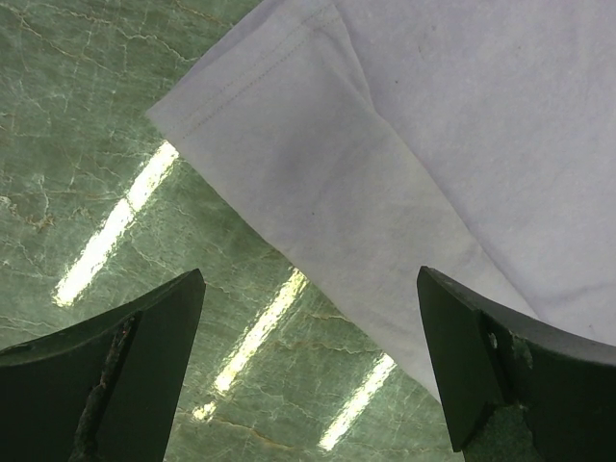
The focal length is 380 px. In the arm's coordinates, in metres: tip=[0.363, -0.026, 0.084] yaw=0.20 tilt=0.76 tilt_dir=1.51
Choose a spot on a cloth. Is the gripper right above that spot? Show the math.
Cloth: pixel (388, 139)
Where the gripper would land: (280, 246)
Gap right in the image: about 0.064 m
Gap up in the image: about 0.061 m
Image right, in the arm's axes = (cos(yaw), sin(yaw)) = (cos(0.20), sin(0.20)) = (0.980, 0.199)
Image up, in the arm's axes = (-sin(yaw), cos(yaw)) = (-0.199, 0.980)
Move = gap right * image right + gap up * image up = 0.064 * (0.980, 0.199) + 0.061 * (-0.199, 0.980) = (0.051, 0.073) m
Goal = tip + move = (0.363, -0.026) + (0.051, 0.073) = (0.414, 0.047) m
Distance to move = sqrt(0.051^2 + 0.073^2) = 0.089 m
Lined up (within 0.02 m)? 0.089 >= 0.02, so no
